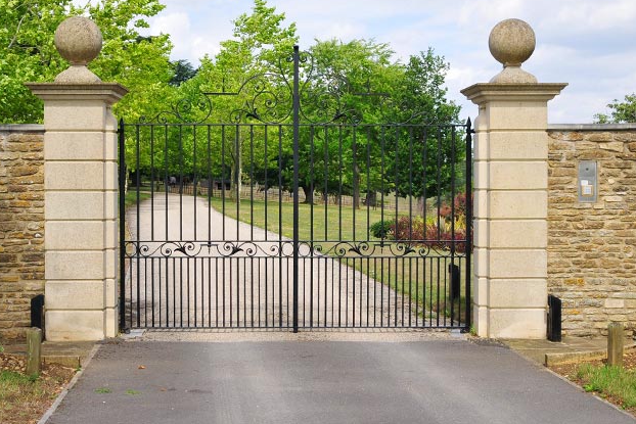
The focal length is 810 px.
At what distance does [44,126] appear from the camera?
9.59m

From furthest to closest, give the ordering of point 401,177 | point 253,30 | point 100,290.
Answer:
1. point 253,30
2. point 401,177
3. point 100,290

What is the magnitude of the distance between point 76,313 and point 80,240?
0.89 metres

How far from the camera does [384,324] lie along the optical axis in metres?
11.4

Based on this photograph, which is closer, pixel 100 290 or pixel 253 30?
pixel 100 290

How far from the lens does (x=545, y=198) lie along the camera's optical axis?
9.97m

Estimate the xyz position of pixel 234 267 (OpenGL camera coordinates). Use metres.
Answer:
(-1.95, -1.29, -18.85)

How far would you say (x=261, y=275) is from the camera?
17.0 meters

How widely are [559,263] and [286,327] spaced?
3.59m

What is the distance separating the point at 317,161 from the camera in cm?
3458

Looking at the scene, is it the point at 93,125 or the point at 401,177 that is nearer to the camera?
the point at 93,125

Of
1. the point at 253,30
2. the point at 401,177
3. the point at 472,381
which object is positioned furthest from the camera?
the point at 253,30

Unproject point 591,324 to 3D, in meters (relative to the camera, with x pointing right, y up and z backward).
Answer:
(3.46, -1.42, -10.23)

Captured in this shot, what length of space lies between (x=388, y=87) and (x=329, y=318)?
29.4 meters

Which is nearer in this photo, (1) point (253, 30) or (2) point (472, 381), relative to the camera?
(2) point (472, 381)

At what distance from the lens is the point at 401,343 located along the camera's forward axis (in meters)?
9.99

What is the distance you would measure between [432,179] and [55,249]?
712 inches

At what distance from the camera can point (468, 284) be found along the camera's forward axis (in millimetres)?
10493

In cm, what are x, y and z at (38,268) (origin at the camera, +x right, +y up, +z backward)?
(-343, -69, -986)

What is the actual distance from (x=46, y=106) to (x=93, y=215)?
1401 mm

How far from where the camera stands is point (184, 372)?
27.9 feet

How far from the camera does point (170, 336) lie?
10.2 metres

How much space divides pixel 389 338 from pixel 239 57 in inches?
1012
